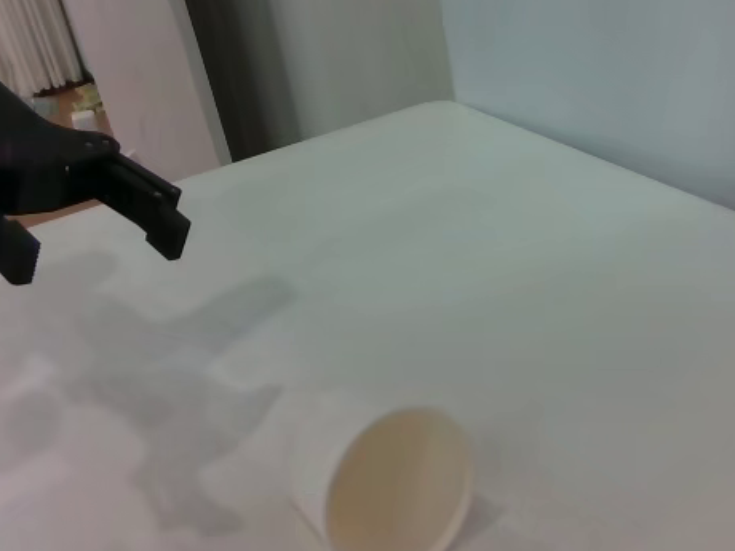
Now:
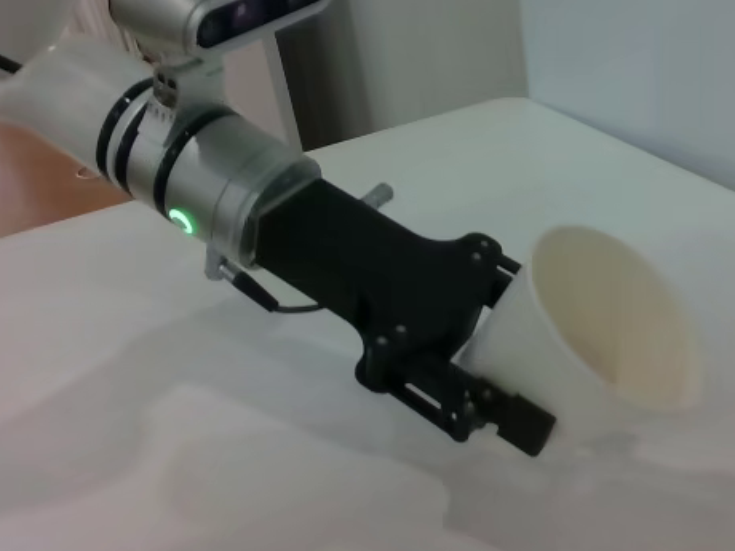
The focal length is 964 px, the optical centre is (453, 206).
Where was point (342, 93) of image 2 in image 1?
[270, 106]
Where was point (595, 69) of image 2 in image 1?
[515, 68]
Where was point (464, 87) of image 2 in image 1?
[391, 93]
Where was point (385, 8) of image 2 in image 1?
[310, 20]
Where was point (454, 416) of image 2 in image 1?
moved
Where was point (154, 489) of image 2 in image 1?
[95, 487]
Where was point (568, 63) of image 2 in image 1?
[489, 63]
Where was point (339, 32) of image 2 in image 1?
[264, 46]
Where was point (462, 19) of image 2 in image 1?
[386, 27]
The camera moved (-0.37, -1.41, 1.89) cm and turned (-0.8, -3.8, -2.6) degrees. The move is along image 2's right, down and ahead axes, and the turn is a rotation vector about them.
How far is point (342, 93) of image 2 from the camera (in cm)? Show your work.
Match in image 1: (270, 106)
Lens distortion: small
Corrected for the turn = (270, 106) rotated by (0.8, 3.8, 2.6) degrees = (340, 87)
Parallax in y = 87 - 93 = -6 px, too small to triangulate
Depth by eye ≈ 183.0 cm
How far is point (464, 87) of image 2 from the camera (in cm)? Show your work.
Match in image 1: (391, 93)
Lens distortion: small
Corrected for the turn = (391, 93) rotated by (0.8, 3.8, 2.6) degrees = (460, 78)
Parallax in y = 78 - 87 = -9 px, too small to triangulate
Depth by eye ≈ 133.6 cm
